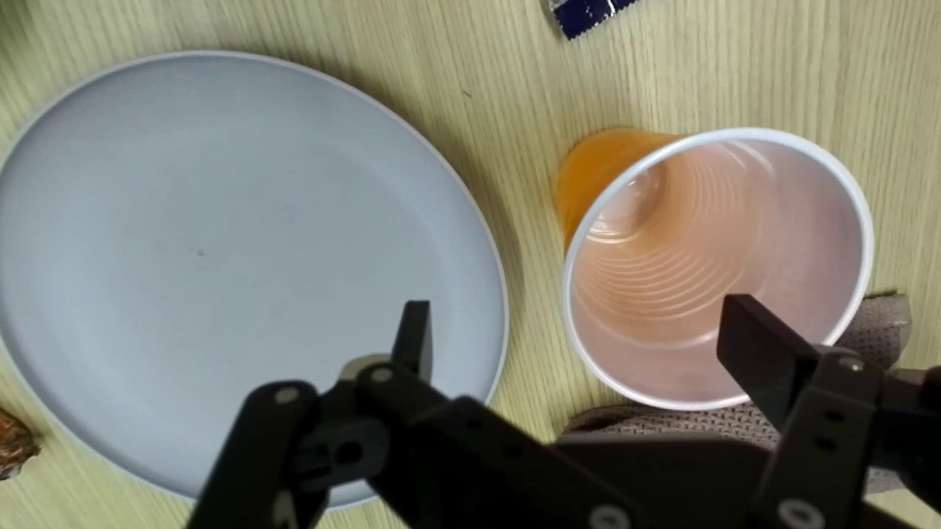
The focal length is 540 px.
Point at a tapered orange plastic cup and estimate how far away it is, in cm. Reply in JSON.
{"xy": [691, 253], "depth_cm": 24.6}
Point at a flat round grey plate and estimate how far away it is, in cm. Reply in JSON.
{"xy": [242, 247], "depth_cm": 28.1}
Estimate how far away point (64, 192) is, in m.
0.267
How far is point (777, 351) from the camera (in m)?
0.131
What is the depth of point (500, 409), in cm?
32.4
